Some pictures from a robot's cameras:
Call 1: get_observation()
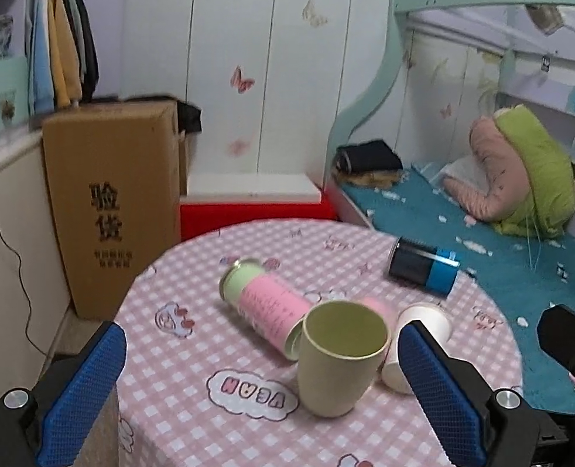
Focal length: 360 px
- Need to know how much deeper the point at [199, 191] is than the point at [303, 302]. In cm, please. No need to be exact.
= 124
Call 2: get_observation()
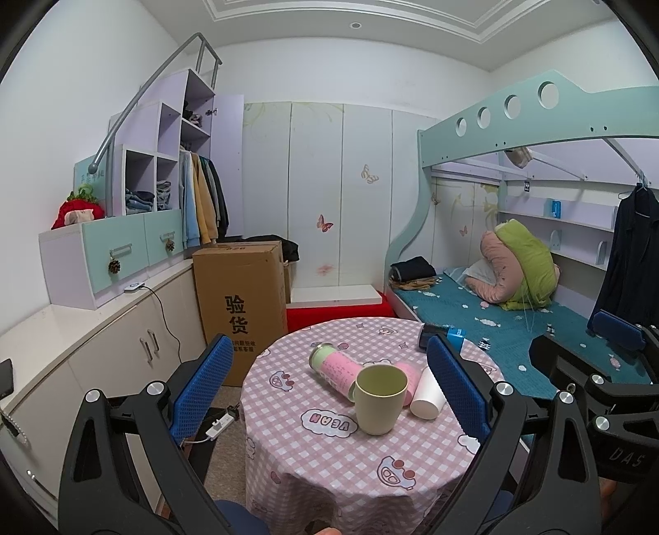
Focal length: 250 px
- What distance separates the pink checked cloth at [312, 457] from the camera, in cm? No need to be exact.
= 29
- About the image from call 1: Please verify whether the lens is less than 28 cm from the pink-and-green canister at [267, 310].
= No
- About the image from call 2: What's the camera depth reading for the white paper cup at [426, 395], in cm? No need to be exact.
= 36
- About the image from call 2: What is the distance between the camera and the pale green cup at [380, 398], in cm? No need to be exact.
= 30
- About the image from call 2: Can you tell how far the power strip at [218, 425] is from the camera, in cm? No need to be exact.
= 101
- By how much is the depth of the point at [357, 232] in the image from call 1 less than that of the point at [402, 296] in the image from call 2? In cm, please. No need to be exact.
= 100
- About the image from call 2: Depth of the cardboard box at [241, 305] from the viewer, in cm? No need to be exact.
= 123
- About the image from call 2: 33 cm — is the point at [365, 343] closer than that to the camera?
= No
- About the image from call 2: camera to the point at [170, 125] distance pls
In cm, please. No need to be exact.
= 109
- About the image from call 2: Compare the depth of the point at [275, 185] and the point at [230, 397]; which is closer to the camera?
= point at [230, 397]
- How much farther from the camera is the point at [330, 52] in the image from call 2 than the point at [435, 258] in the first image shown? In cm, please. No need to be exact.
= 105
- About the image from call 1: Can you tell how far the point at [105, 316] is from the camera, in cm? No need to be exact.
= 133
